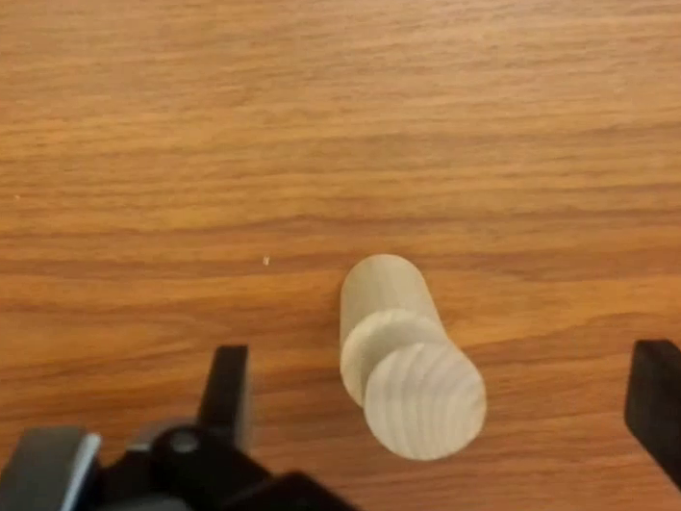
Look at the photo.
distance from the big cylinder at (x=385, y=291) to point (x=393, y=226) is roughly 0.047 m
In this image, the depth of the big cylinder at (x=385, y=291) is roughly 0.213 m.
The vector from the small cylinder at (x=425, y=402) to point (x=515, y=101) has a length of 0.131 m.
In camera coordinates, the small cylinder at (x=425, y=402) has a depth of 0.165 m.
The offset in depth of point (x=571, y=344) relative to point (x=214, y=459) is 0.154 m.
